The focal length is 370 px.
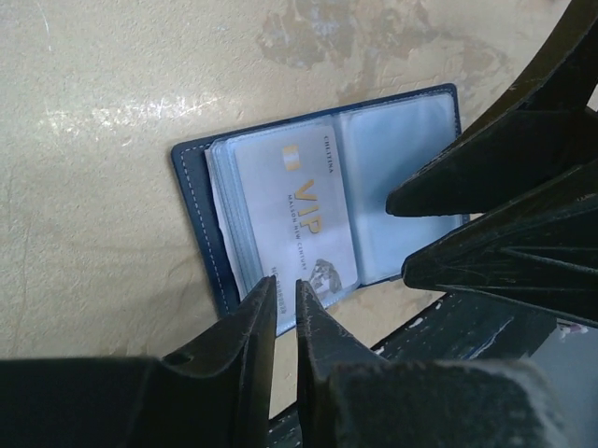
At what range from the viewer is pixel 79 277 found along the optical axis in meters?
0.134

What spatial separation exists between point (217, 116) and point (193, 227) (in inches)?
1.93

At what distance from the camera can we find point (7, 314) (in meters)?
0.123

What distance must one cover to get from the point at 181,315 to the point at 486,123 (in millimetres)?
154

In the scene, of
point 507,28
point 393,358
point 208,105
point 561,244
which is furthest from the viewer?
point 507,28

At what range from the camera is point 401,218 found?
8.31 inches

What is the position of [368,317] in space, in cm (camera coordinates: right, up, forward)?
(4.0, -5.7, 22.9)

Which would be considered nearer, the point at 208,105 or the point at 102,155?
the point at 102,155

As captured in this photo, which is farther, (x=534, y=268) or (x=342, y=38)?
(x=342, y=38)

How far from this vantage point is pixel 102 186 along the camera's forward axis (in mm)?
135

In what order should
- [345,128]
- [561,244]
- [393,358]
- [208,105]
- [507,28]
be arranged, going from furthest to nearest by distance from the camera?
[507,28] → [345,128] → [208,105] → [561,244] → [393,358]

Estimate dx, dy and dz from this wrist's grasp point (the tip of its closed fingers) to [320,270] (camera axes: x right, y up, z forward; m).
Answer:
(0.016, 0.003, 0.037)

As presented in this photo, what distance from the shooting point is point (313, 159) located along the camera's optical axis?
173 mm

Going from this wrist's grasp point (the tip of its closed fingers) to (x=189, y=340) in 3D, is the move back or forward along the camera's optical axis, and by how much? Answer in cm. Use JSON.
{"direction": "back", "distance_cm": 6.3}

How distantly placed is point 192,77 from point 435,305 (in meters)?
0.221

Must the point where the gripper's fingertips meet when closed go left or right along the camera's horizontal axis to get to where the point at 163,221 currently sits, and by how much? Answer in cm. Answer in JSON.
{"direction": "left", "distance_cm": 5.0}

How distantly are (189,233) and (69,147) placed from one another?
0.177 feet

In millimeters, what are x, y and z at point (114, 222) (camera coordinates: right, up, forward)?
(-73, 2, 139)

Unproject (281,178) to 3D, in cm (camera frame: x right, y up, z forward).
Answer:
(-1.1, 2.2, 16.5)

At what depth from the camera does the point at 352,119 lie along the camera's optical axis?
0.602ft

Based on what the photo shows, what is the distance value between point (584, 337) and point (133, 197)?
0.535m

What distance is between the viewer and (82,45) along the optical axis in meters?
0.126

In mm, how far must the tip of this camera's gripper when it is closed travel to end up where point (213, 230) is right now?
39

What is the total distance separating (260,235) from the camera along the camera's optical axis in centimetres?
16.3

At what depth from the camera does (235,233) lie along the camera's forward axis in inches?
6.22

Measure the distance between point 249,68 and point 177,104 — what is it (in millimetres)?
38

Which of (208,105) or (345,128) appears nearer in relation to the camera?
(208,105)
